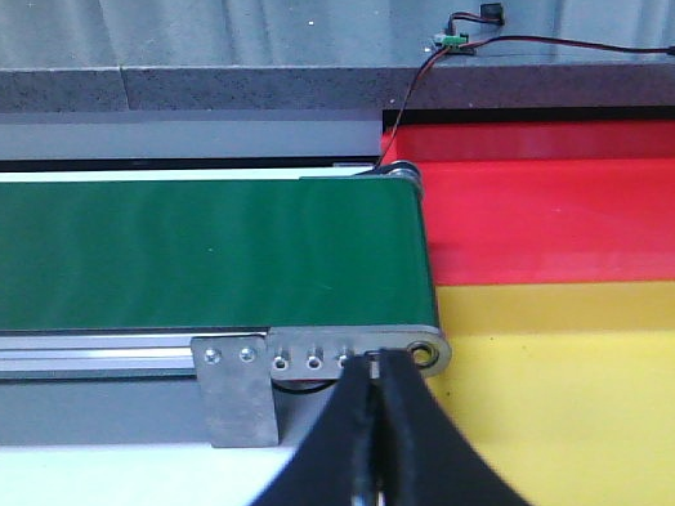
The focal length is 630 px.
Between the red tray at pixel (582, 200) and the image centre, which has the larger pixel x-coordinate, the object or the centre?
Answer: the object
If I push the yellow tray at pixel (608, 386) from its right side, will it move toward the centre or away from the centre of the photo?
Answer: toward the centre
